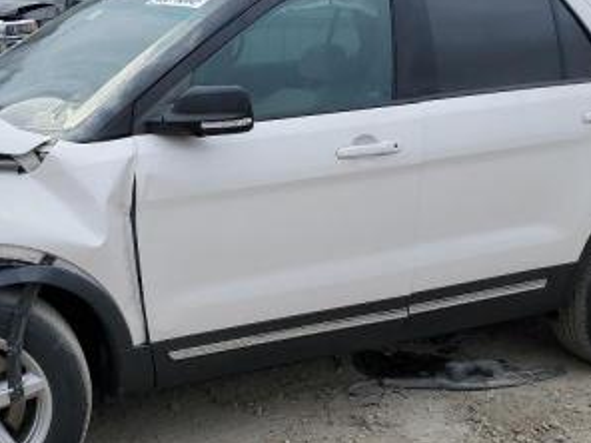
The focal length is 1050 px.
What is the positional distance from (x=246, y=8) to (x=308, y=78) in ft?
1.12

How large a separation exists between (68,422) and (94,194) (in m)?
0.75

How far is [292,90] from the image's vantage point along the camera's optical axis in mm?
3828

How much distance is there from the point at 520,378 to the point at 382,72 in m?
1.57

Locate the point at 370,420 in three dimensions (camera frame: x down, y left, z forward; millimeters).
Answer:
(793, -294, 4262)

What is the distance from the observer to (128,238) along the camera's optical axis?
3.43 metres

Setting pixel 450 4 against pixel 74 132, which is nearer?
pixel 74 132

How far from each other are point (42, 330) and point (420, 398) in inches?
71.9

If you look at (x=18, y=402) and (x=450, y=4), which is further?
(x=450, y=4)

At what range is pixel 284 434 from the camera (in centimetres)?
412

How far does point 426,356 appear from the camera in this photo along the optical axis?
493cm

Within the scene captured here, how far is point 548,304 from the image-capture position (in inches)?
178

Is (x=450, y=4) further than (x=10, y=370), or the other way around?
(x=450, y=4)

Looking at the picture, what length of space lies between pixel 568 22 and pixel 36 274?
2.52m

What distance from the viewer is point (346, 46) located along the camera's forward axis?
13.0 feet

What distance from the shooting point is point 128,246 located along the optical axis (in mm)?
3430

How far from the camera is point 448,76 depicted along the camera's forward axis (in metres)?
4.16

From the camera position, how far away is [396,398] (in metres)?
4.49

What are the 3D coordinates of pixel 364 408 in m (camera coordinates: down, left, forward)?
(0.76, -0.28, 4.37)

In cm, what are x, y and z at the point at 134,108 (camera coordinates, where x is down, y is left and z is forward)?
(-38, 54, 351)

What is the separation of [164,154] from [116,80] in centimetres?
37
